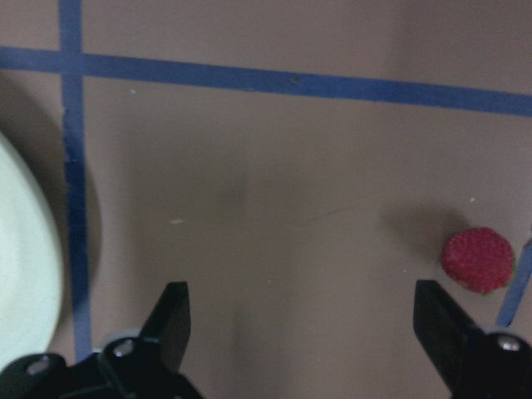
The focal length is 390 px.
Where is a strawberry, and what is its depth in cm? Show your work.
Pixel: (477, 255)
Edge pixels: (462, 284), (497, 234)
Size in pixels = √((497 − 462)² + (284 − 234)²) = 61 px
Physical size ≈ 2.9 cm
Depth = focal length × physical size / size in pixels = 390 × 2.9 / 61 = 18.5 cm
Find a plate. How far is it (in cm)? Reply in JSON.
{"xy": [30, 249], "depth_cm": 18.5}
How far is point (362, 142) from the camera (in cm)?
18.5
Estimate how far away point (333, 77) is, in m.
0.175
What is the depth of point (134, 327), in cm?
21.7
